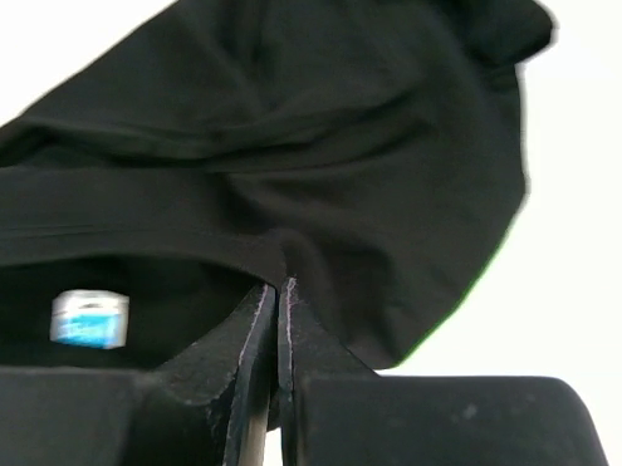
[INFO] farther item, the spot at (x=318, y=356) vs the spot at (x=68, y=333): spot at (x=68, y=333)
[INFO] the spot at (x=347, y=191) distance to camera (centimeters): 30.0
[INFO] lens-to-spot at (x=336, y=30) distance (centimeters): 32.6
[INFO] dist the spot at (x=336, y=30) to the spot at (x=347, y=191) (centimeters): 11.2
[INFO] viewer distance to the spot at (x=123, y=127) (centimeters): 29.7
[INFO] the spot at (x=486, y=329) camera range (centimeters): 30.5
